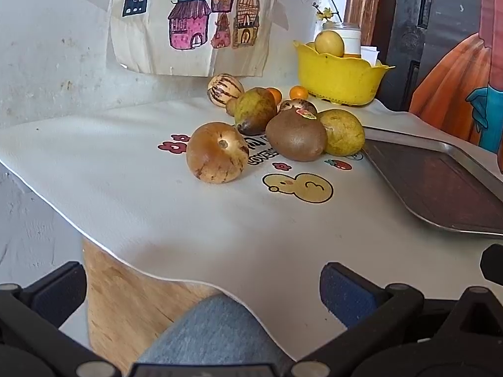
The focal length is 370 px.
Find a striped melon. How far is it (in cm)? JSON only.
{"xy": [222, 89], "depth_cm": 50.6}
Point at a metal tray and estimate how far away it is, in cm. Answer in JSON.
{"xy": [439, 182], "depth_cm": 37.1}
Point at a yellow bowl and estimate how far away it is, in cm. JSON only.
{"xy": [340, 80], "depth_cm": 64.1}
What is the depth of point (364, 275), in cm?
21.0
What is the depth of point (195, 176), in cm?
30.6
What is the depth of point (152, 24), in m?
0.45
